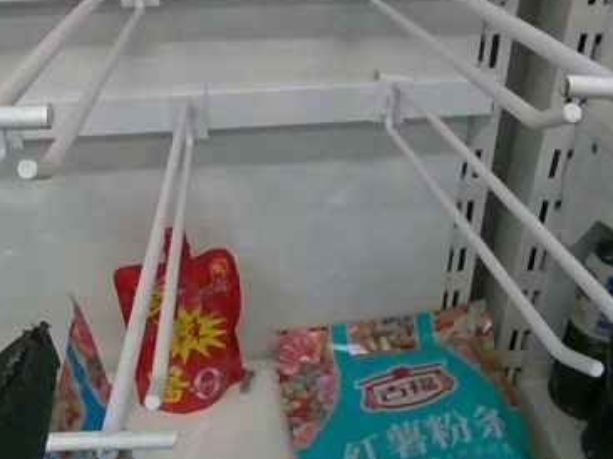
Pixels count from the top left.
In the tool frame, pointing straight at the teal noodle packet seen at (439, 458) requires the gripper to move down.
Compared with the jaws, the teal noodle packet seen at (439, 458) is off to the right.
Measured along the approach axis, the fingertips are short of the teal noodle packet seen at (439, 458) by 0.244 m.
